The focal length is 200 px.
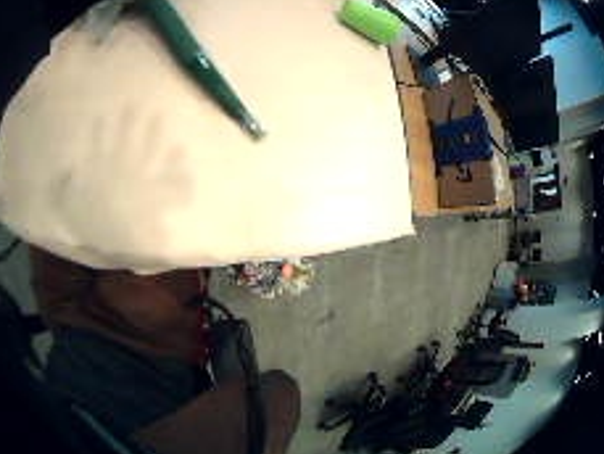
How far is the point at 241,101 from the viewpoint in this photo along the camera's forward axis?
0.645 ft

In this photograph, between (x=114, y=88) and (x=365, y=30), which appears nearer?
(x=114, y=88)

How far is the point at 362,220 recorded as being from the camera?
348mm

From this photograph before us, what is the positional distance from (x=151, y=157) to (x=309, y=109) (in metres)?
0.22

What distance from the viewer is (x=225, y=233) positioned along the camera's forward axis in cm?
24.0

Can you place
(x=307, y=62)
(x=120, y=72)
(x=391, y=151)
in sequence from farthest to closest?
(x=391, y=151)
(x=307, y=62)
(x=120, y=72)

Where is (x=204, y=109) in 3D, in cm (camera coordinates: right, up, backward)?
(-11.4, 13.2, -19.2)

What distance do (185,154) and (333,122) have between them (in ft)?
0.72

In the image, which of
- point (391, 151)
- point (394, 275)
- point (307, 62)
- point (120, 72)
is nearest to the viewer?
point (120, 72)

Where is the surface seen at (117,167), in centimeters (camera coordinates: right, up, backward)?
(-19.7, 5.1, -16.0)

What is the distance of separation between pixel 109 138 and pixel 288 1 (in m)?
0.35

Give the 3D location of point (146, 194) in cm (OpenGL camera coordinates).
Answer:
(-16.9, 2.7, -18.4)

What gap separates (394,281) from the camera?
1380 mm

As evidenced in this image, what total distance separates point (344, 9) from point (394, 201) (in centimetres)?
39.2

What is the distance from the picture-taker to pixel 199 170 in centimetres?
20.8

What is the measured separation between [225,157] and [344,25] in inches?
14.16

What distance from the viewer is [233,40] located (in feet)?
0.60

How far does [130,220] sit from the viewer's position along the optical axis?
0.18m

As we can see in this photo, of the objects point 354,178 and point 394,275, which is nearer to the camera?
point 354,178

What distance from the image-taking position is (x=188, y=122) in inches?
7.39

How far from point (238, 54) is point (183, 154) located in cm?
15.4

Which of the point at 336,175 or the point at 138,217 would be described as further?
the point at 336,175

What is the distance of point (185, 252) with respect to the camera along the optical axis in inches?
8.69
